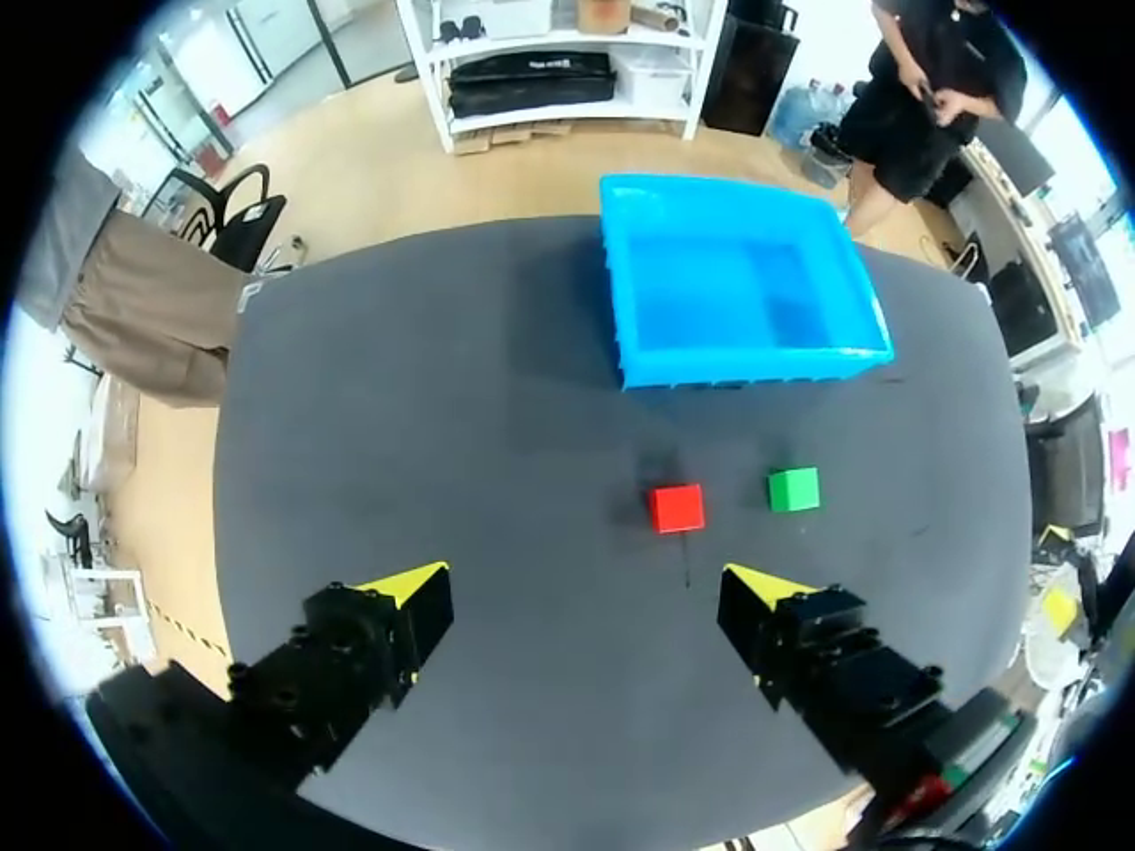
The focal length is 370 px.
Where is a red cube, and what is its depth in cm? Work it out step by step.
Location: (674, 507)
Endpoints: (674, 487), (678, 535)
Span in the image = sqrt((678 - 674)^2 + (535 - 487)^2) = 48 px
Real span: about 3.2 cm
Distance from the camera = focal length * real span / span in the image = 370 * 3.2 / 48 = 24.7 cm
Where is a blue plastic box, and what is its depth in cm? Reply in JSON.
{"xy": [738, 295], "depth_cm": 29.6}
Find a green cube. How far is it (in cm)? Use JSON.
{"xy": [791, 488], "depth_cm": 23.8}
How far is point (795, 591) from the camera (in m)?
0.077
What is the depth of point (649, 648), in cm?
24.4
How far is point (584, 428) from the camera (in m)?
0.278
